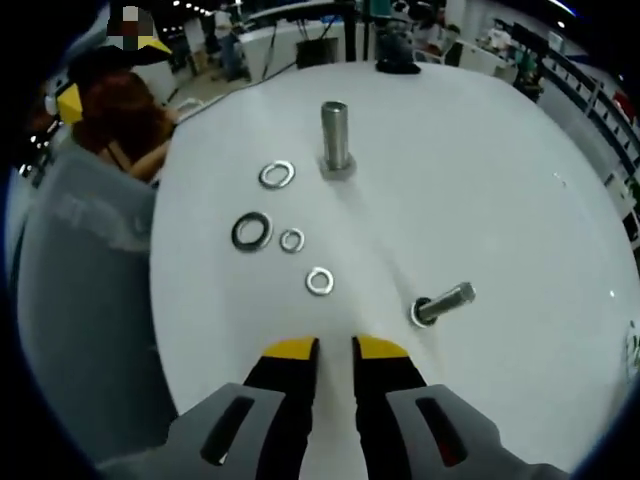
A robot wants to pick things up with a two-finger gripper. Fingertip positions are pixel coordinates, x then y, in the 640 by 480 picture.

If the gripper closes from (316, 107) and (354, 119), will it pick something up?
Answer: No

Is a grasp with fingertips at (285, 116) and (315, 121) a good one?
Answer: No

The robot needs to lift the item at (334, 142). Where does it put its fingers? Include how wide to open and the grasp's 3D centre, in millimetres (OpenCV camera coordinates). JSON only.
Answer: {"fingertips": [[310, 141], [362, 139]], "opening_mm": 41, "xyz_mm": [7, -81, 152]}

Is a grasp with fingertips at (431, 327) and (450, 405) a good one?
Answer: No

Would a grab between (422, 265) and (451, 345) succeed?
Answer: Yes

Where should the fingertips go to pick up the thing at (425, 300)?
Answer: [[429, 266], [446, 344]]

